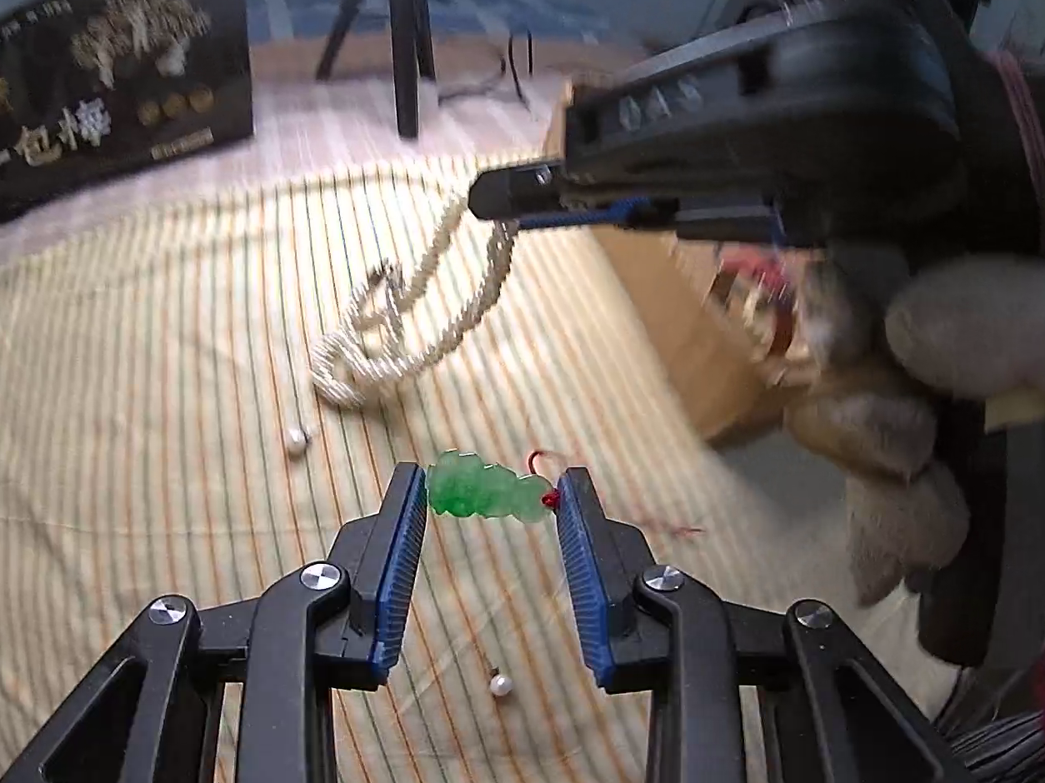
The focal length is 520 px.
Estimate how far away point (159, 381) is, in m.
0.21
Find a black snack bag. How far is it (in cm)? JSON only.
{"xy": [117, 74], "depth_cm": 23.3}
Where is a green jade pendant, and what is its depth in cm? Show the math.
Pixel: (465, 484)
Edges: (487, 517), (491, 464)
Size in pixels = sqrt((491 - 487)**2 + (517 - 464)**2) = 53 px
Actual size ~ 1.3 cm
Distance = focal length * actual size / size in pixels = 520 * 1.3 / 53 = 12.8 cm
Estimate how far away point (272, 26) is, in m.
0.50
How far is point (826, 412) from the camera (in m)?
0.09
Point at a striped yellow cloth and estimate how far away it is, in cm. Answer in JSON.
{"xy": [48, 446], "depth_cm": 17.1}
